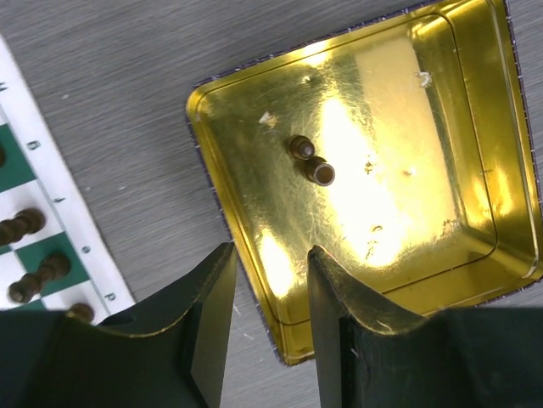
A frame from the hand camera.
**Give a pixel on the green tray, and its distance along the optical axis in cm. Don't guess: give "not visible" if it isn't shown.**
not visible

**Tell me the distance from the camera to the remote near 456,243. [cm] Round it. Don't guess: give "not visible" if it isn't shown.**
not visible

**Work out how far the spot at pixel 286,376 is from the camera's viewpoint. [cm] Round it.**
around 28 cm

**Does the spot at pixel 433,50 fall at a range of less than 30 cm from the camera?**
yes

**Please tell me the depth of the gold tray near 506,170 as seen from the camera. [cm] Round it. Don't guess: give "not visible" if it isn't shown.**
around 22 cm

